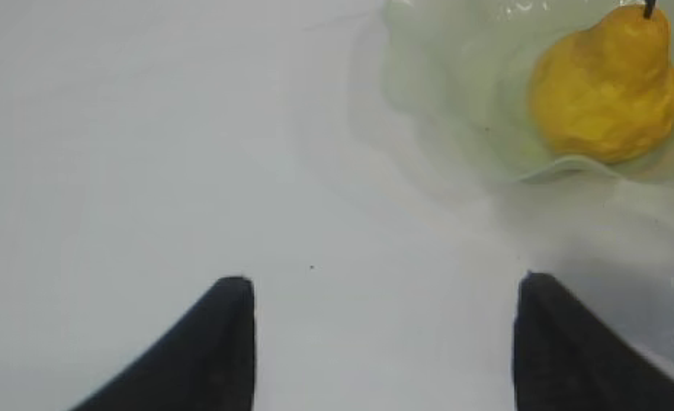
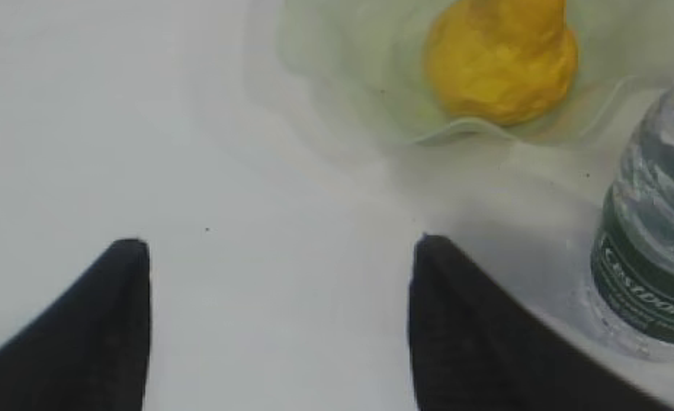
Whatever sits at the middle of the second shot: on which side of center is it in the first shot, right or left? right
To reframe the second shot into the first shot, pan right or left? left
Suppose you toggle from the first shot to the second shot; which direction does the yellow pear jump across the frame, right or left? left
